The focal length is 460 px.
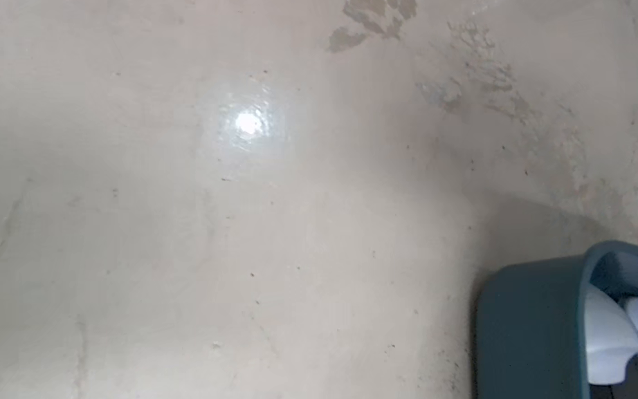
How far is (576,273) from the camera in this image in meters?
0.294

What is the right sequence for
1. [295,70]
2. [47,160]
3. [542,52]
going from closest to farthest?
[47,160] < [295,70] < [542,52]

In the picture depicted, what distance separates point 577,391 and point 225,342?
17.9 cm

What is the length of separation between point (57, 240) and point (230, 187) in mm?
86

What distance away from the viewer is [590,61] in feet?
1.632

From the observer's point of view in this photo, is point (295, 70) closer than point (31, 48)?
No

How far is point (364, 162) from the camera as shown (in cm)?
28.7

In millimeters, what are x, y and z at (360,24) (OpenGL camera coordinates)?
(21, 100, -305)

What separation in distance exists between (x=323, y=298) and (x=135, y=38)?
0.504 ft

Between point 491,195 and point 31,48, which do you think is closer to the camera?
point 31,48

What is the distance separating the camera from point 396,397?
0.274 m

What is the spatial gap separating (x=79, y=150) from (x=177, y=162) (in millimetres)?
45

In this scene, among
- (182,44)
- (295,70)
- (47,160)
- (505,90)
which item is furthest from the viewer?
(505,90)

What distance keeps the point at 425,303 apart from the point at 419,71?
14.1cm

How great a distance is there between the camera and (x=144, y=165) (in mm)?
196

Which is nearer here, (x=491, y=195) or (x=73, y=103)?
(x=73, y=103)

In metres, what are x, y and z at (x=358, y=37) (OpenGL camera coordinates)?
(0.020, 0.092, -0.302)

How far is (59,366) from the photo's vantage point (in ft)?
0.519

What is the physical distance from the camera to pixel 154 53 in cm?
20.9

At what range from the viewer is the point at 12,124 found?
16.1 cm

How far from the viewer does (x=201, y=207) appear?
21.1 cm

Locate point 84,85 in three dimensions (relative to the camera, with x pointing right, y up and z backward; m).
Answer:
(-0.101, 0.047, -0.184)
